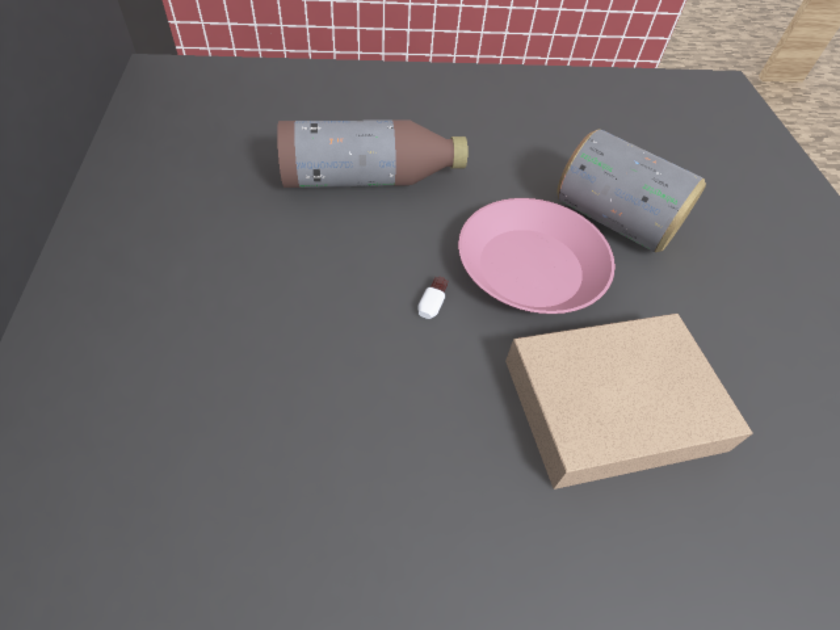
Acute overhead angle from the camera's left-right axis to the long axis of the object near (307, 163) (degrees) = 7
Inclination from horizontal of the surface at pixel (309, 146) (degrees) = 39
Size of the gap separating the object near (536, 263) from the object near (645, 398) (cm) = 2
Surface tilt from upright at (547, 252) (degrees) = 90
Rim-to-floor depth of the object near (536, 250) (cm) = 2
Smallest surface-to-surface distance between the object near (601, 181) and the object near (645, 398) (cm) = 8
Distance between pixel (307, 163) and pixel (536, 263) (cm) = 22
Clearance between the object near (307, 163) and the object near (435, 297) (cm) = 11
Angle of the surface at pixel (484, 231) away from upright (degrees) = 45
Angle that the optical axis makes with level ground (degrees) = 53
